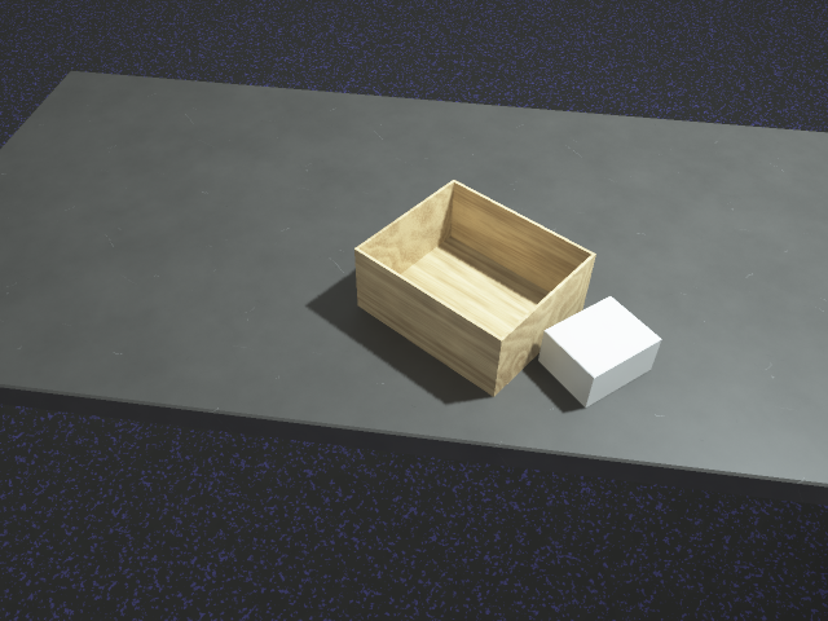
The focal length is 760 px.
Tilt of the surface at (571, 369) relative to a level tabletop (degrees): 90 deg
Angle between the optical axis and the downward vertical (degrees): 44 deg
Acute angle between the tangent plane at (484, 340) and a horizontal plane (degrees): 90 deg
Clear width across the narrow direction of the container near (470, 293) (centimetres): 13.3 centimetres
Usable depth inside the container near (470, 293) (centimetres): 6.9 centimetres
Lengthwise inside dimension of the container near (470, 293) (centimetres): 15.8 centimetres
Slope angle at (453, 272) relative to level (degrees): 0 deg
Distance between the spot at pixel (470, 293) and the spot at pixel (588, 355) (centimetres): 14.8 centimetres
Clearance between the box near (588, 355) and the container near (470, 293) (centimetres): 0.5 centimetres
